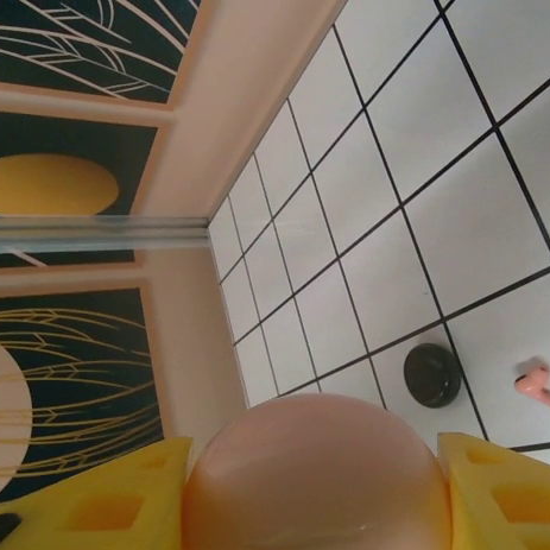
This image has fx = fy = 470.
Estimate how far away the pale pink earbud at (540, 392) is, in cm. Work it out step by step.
Real size ≈ 2.4 cm
Edges: (528, 372), (549, 406)
Apparent size = √((549 - 528)² + (406 - 372)²) = 40 px
Distance from the camera = focal length · real size / apparent size = 470 · 2.4 / 40 = 28.2 cm
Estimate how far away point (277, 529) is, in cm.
7.5
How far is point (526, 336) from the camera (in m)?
0.300
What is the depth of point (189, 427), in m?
0.701
